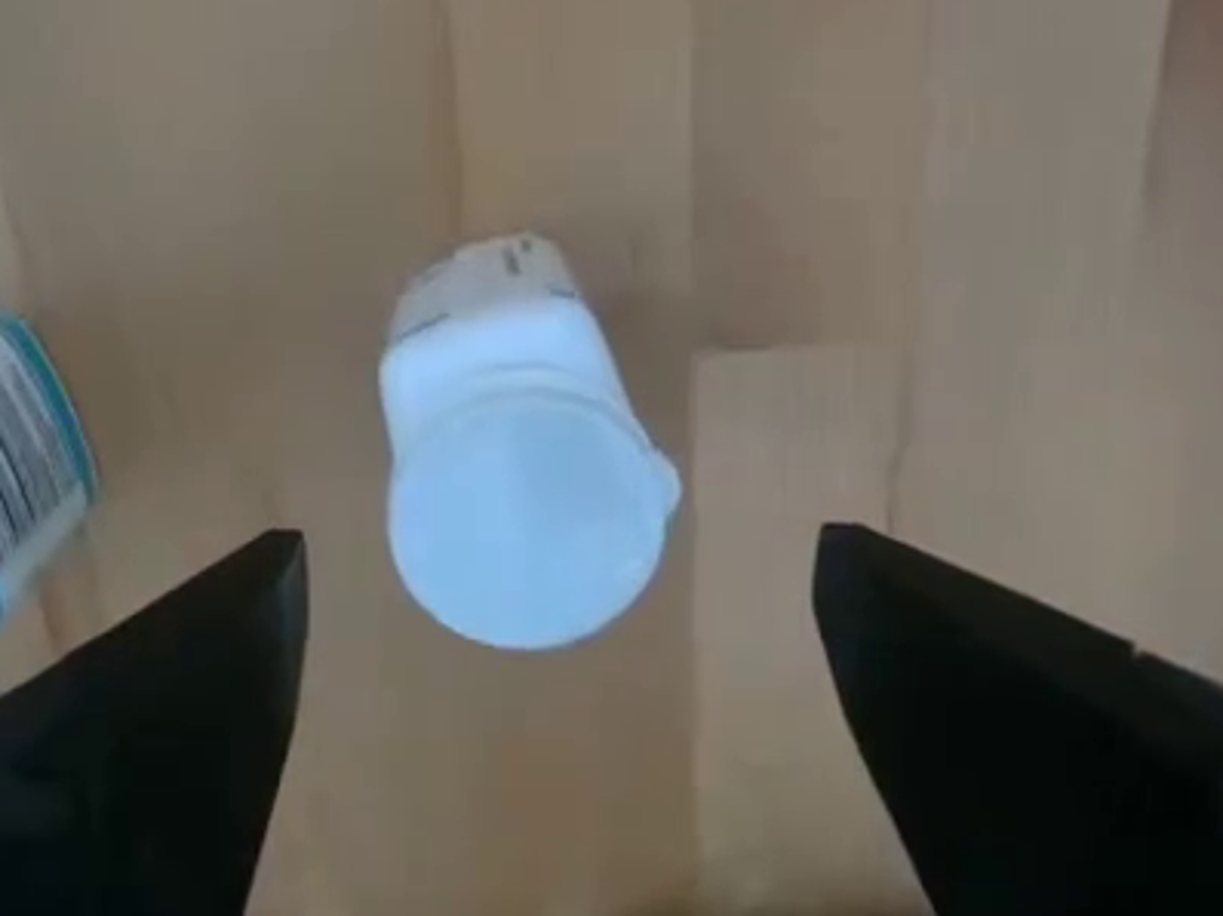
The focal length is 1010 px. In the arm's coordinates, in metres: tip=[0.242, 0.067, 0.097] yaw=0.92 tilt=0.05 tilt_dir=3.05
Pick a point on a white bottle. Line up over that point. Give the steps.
White bottle: at (523, 477)
Spot straight below the gripper: (556, 488)
Gap right in the image ≈ -0.005 m
Gap up in the image ≈ 0.001 m
Image right, in the arm's axes = (cos(yaw), sin(yaw)) = (cos(0.92), sin(0.92)) = (0.606, 0.796)
Image up, in the arm's axes = (-sin(yaw), cos(yaw)) = (-0.796, 0.606)
Move = gap right × image right + gap up × image up = -0.005 × (0.606, 0.796) + 0.001 × (-0.796, 0.606) = (-0.004, -0.003) m
New position = tip + move = (0.242, 0.067) + (-0.004, -0.003) = (0.238, 0.064) m
Length of the move = √((-0.004)² + (-0.003)²) = 0.005 m
Lined up before moving (within 0.02 m)? 0.005 < 0.02, so yes
